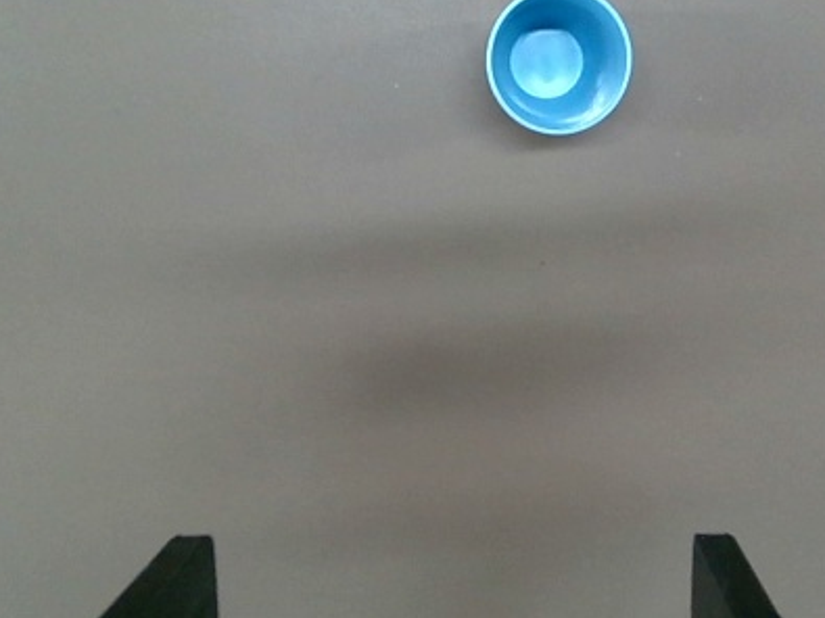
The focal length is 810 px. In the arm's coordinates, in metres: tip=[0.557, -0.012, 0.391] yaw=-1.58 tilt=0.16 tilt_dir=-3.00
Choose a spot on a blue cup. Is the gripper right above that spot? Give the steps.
Blue cup: at (558, 49)
Spot straight below the gripper: (477, 197)
Offset right in the picture ≈ 0.055 m
Offset up in the picture ≈ 0.098 m
Picture right, in the arm's axes = (cos(yaw), sin(yaw)) = (cos(-1.58), sin(-1.58)) = (-0.009, -1.000)
Picture up, in the arm's axes = (-sin(yaw), cos(yaw)) = (1.000, -0.009)
Move = offset right * picture right + offset up * picture up = 0.055 * (-0.009, -1.000) + 0.098 * (1.000, -0.009) = (0.098, -0.056) m
Goal = tip + move = (0.557, -0.012) + (0.098, -0.056) = (0.655, -0.068) m
Length of the move = sqrt(0.098^2 + (-0.056)^2) = 0.113 m
Lined up (within 0.02 m)? 0.113 >= 0.02, so no
